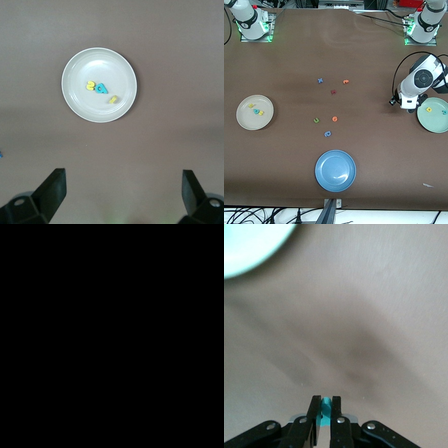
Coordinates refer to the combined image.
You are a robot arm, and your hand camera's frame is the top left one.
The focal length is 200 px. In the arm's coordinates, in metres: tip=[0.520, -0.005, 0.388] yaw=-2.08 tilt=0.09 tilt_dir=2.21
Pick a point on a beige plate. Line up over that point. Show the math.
Beige plate: pixel (76, 68)
Spot straight below the gripper: (138, 96)
Gap right in the image ≈ -0.164 m
Gap up in the image ≈ 0.078 m
Image right, in the arm's axes = (cos(yaw), sin(yaw)) = (cos(-2.08), sin(-2.08)) = (-0.487, -0.873)
Image up, in the arm's axes = (-sin(yaw), cos(yaw)) = (0.873, -0.487)
Move = gap right × image right + gap up × image up = -0.164 × (-0.487, -0.873) + 0.078 × (0.873, -0.487) = (0.148, 0.105) m
New position = tip + move = (0.520, -0.005) + (0.148, 0.105) = (0.668, 0.100) m
Length of the move = √(0.148² + 0.105²) = 0.181 m
Lined up before the move (within 0.02 m)? 0.181 ≥ 0.02, so no
